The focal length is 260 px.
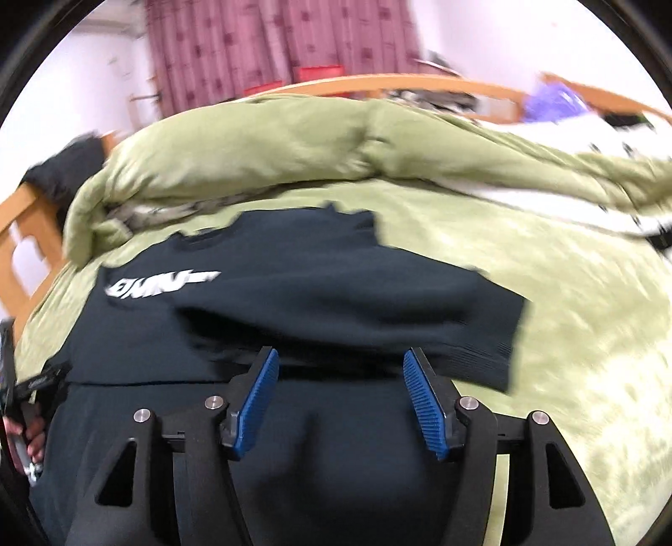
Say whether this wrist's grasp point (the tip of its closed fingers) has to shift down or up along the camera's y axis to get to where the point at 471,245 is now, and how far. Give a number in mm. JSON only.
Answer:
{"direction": "up", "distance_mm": 88}

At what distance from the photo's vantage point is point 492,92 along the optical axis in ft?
2.24

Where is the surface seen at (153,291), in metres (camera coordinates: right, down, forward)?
(-0.262, 0.008, 0.294)

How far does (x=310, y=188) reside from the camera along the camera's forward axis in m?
0.49

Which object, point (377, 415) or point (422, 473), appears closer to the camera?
point (422, 473)

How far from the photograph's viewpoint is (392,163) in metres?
0.45

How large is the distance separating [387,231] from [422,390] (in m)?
0.28

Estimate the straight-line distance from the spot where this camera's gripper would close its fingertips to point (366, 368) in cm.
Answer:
5.9

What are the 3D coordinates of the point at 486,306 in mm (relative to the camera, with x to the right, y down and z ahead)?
(115, 16, 183)

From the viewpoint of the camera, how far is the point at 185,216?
1.705ft

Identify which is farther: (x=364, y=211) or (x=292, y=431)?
(x=364, y=211)

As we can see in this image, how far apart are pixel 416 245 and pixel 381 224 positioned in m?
0.07

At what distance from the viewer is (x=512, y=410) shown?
0.14 meters

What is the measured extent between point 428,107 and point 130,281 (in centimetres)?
197.1

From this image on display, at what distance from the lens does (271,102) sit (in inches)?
18.99

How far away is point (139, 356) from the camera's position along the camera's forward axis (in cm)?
21.6

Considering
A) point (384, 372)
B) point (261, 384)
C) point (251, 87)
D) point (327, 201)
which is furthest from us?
point (251, 87)

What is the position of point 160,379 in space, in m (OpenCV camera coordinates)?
(-0.173, 0.089, 0.193)

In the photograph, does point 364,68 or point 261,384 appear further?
point 364,68

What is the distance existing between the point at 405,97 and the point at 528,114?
987mm

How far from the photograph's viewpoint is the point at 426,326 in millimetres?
176

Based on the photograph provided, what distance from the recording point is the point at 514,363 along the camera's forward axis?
0.559ft

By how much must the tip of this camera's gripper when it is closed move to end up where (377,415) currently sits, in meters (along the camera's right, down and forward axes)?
(0.023, 0.048, 0.026)

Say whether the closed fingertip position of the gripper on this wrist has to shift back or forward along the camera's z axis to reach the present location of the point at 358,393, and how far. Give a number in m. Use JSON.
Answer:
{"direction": "forward", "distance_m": 0.041}

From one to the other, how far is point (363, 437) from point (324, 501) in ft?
0.17

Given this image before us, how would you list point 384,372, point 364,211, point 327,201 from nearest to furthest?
point 384,372, point 364,211, point 327,201

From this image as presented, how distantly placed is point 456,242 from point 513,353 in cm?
17.2
